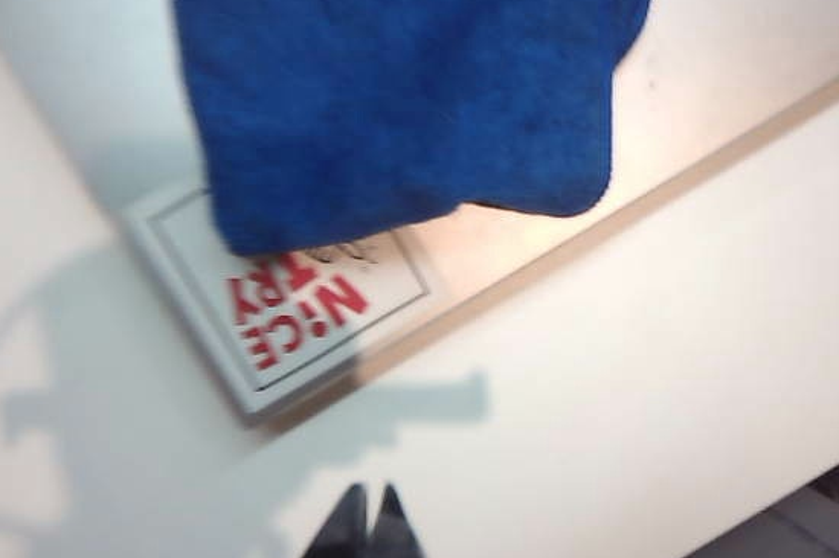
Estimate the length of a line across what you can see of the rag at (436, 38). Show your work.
Physical size ≈ 16.4 cm
Edges: (182, 68), (645, 15)
Apparent size = √((645 − 182)² + (68 − 15)²) = 466 px
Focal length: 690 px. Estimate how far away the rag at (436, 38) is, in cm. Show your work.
Distance = focal length × physical size / apparent size = 690 × 16.4 / 466 = 24.3 cm
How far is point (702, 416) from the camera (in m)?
0.29
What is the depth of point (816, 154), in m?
0.28
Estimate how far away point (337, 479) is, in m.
0.29
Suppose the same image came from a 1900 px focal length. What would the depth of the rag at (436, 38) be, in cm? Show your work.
Distance = focal length × physical size / apparent size = 1900 × 16.4 / 466 = 66.9 cm
